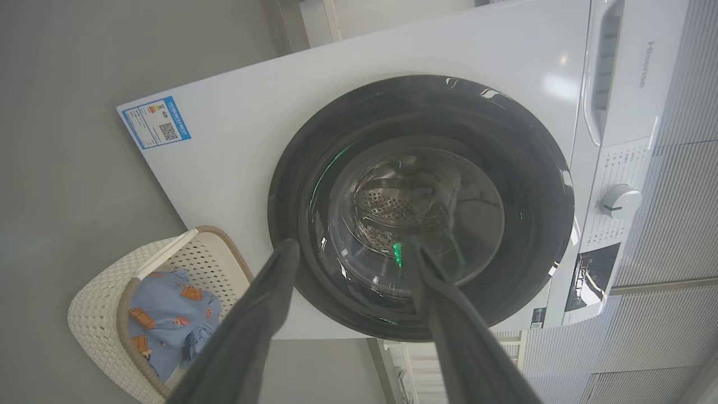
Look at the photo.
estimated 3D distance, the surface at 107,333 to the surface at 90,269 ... 5.1 inches
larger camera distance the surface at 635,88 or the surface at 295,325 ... the surface at 295,325
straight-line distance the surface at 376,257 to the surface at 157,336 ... 14.0 inches
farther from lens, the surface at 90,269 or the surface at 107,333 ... the surface at 90,269
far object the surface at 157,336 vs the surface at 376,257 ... the surface at 376,257
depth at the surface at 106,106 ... 16.5 inches
